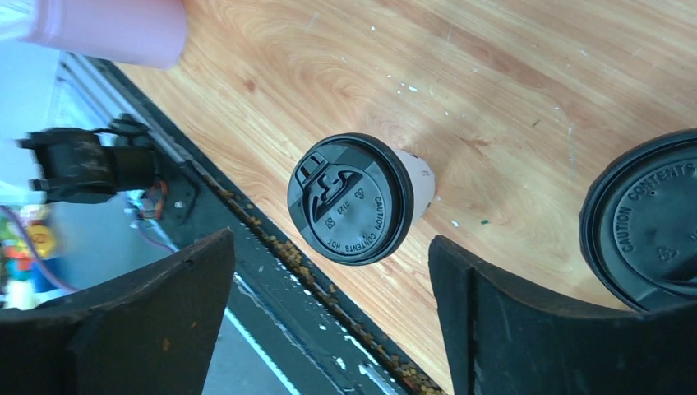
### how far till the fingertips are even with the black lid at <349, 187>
2.6 in.

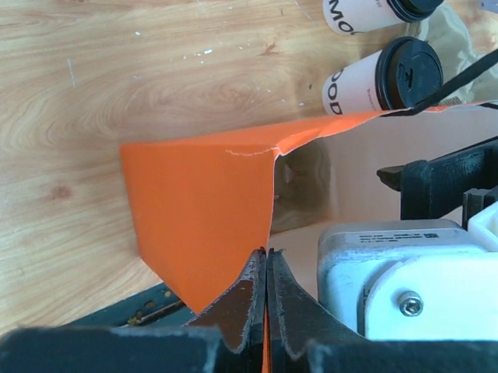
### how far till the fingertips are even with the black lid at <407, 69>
10.4 in.

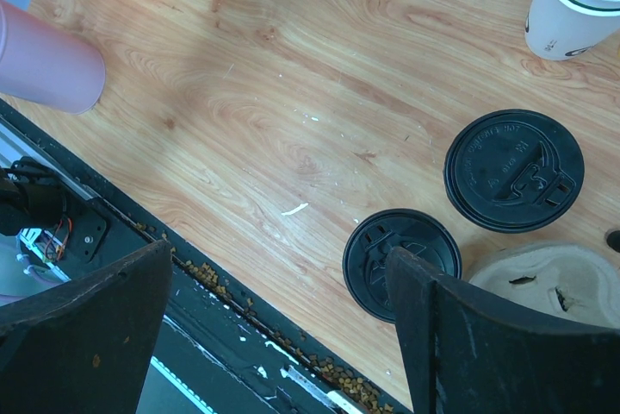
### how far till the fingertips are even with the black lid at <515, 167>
4.1 in.

